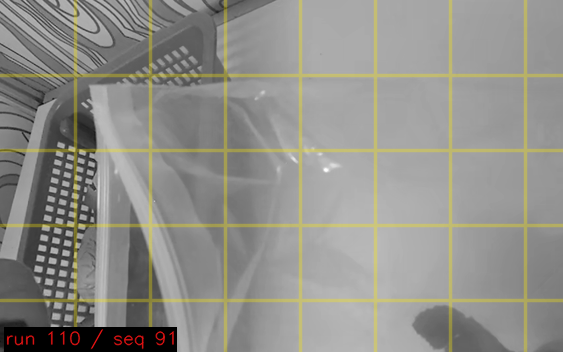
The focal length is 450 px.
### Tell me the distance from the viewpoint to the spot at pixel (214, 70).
35.5 cm.

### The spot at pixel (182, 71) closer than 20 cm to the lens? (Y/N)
N.

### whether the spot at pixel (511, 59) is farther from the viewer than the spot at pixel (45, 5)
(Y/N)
N.

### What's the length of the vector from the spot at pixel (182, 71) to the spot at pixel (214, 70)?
9.3 cm.

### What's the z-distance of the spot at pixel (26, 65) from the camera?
71.1 cm.

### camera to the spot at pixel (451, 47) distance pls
37.6 cm.

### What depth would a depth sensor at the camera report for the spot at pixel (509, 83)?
34.5 cm.

